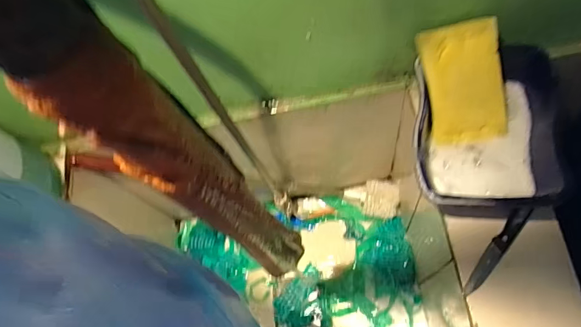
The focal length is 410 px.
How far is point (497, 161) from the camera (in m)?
0.460
